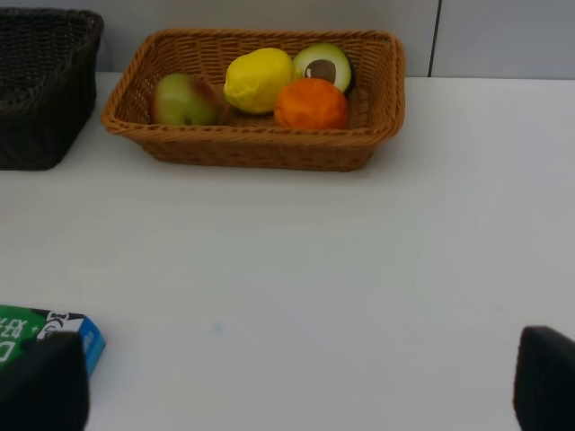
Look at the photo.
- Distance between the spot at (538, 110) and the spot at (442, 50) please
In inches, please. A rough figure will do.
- Approximately 5 inches.
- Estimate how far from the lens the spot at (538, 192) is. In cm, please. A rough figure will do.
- Estimated at 52 centimeters.
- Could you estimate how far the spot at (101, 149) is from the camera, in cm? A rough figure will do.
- I'd say 60 centimeters.
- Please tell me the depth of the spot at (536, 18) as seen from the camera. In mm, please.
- It's 591 millimeters away.
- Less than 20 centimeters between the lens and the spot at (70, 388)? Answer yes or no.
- yes
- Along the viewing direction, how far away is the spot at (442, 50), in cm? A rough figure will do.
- Looks like 63 centimeters.
